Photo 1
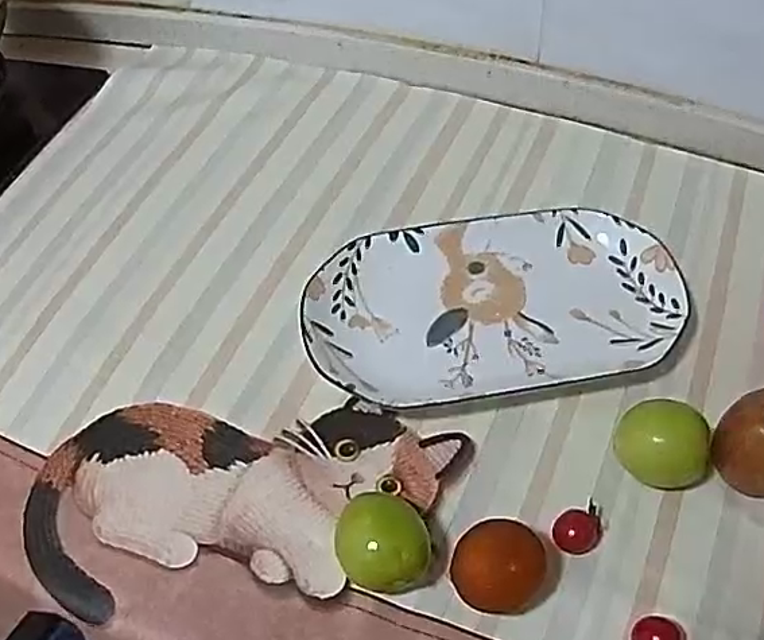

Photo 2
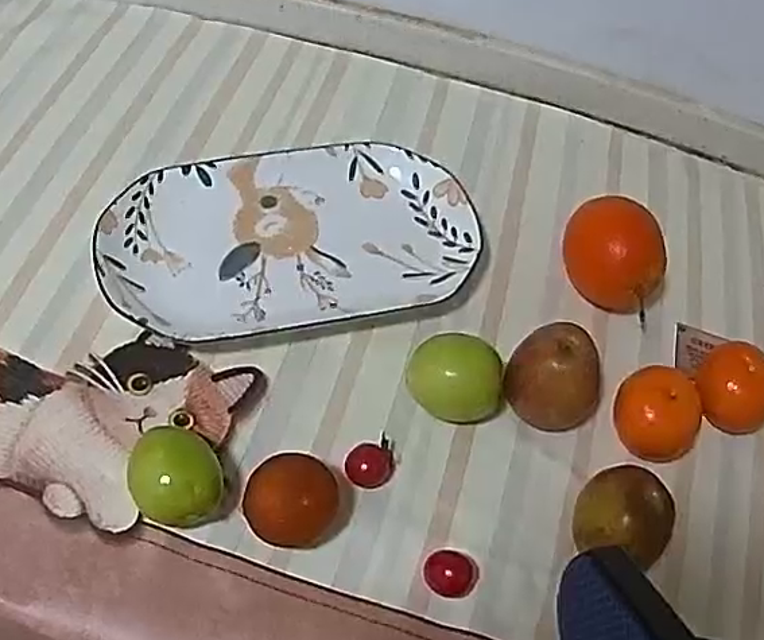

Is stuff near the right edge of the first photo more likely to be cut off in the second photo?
no

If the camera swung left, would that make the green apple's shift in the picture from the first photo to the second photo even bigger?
no

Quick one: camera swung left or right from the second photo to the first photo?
left

